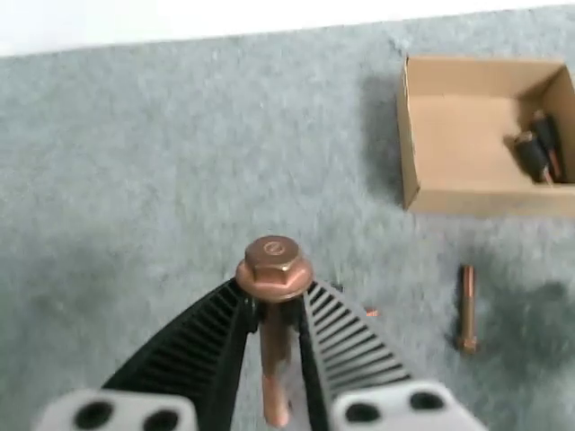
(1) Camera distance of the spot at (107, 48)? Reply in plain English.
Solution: 0.502 meters, roughly.
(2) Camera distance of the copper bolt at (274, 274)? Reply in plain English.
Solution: 0.114 meters, roughly.
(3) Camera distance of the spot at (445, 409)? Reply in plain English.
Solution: 0.074 meters, roughly.
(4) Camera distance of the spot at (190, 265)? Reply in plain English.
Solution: 0.368 meters, roughly.
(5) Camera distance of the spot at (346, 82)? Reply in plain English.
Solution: 0.457 meters, roughly.
